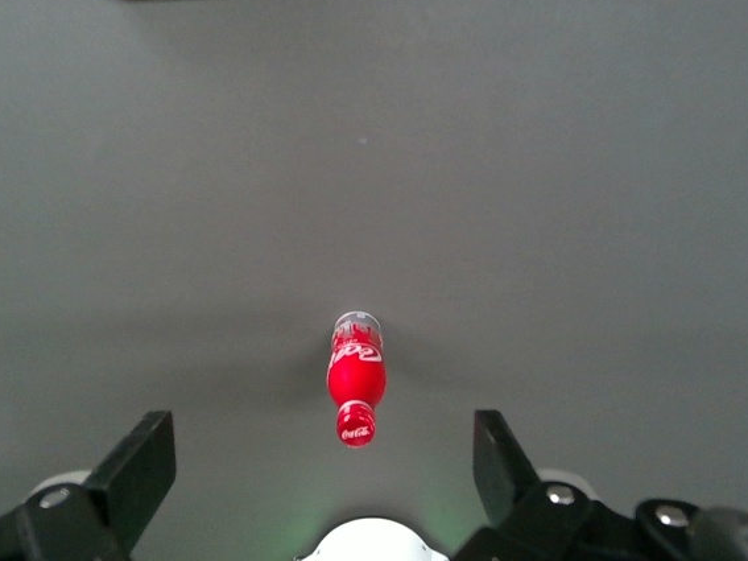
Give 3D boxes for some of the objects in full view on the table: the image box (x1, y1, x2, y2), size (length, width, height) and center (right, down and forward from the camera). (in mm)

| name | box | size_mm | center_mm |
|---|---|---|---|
| red coca-cola bottle | [327, 312, 387, 447] | [49, 41, 185] | [-15, 74, 470] |

